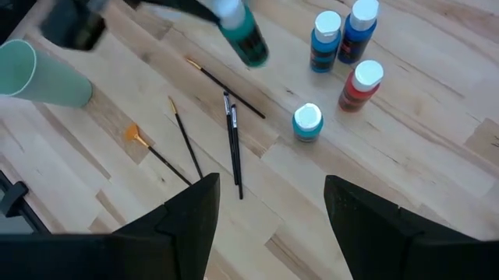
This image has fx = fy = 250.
(1) If a person looks straight into the lens, is the brushes on their left side relative to the cup? Format: JSON
Solution: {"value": "yes"}
(2) If you crop this photo a little at a time from the top edge, which of the brushes or the cup gets cut off first? Format: JSON
Solution: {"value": "the cup"}
(3) If a laser dot intended for the bottles at (307,123) fell on the cup, would the dot be off to the right or left of where it should be? Format: JSON
Solution: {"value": "left"}
(4) Scanning this photo from bottom to top, which of the brushes or the cup do you reach last? Format: JSON
Solution: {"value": "the cup"}
